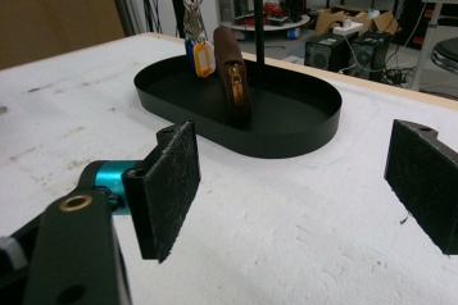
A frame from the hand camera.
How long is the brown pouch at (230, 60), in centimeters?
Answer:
11.7
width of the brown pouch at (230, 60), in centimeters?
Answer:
2.7
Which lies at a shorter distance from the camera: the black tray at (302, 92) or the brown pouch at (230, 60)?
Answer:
brown pouch
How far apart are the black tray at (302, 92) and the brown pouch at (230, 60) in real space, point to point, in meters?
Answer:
0.140
